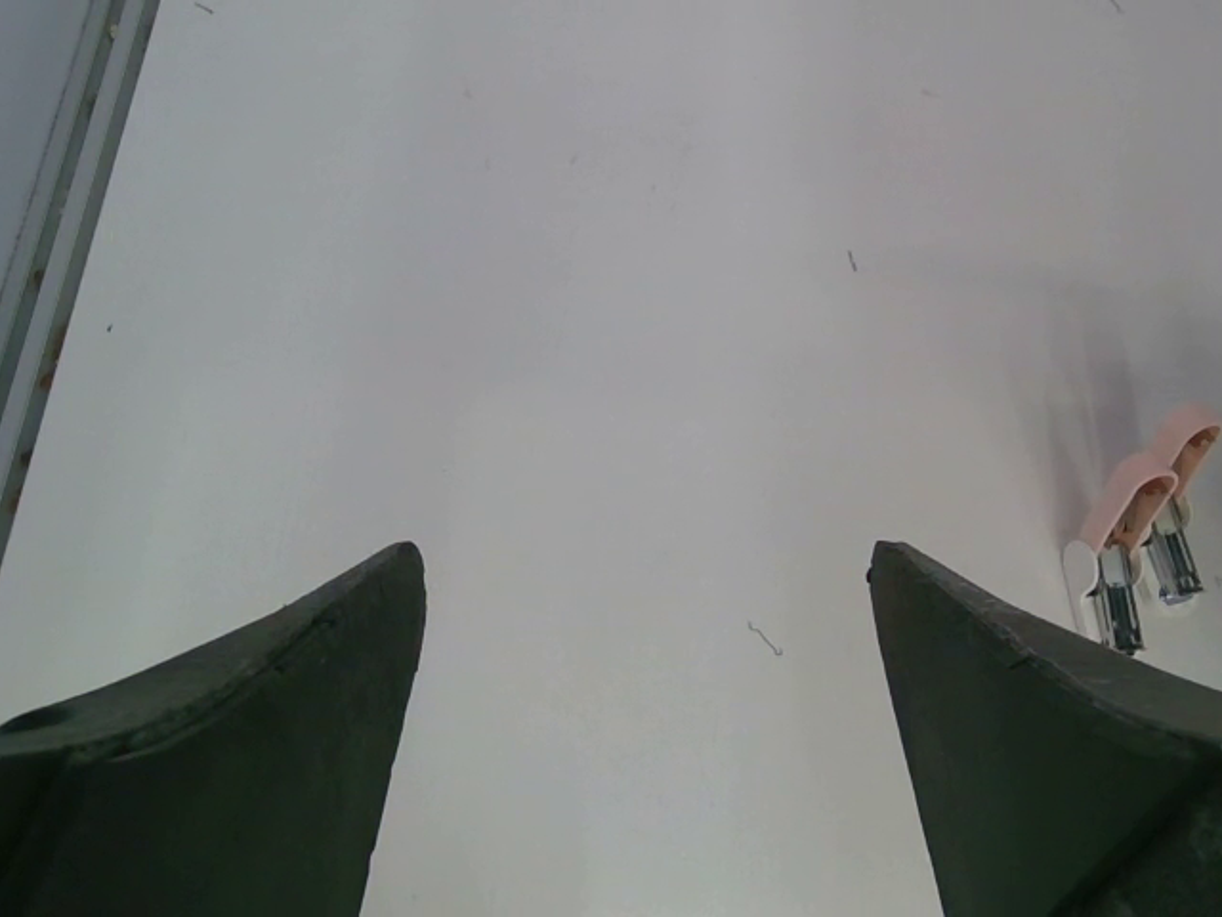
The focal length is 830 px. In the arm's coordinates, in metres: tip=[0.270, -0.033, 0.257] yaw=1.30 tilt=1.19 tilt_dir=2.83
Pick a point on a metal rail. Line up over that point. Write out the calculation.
Metal rail: at (16, 383)
Going straight down, the gripper lands at: (603, 659)
Gap right in the picture ~ -0.289 m
Gap up in the picture ~ 0.130 m
Picture right, in the arm's axes = (cos(yaw), sin(yaw)) = (cos(1.30), sin(1.30)) = (0.267, 0.964)
Picture up, in the arm's axes = (-sin(yaw), cos(yaw)) = (-0.964, 0.267)
Move = gap right * picture right + gap up * picture up = -0.289 * (0.267, 0.964) + 0.130 * (-0.964, 0.267) = (-0.202, -0.244) m
New position = tip + move = (0.270, -0.033) + (-0.202, -0.244) = (0.068, -0.277) m
Distance to move = sqrt((-0.202)**2 + (-0.244)**2) = 0.317 m
Lined up before moving (within 0.02 m)? 0.317 >= 0.02, so no
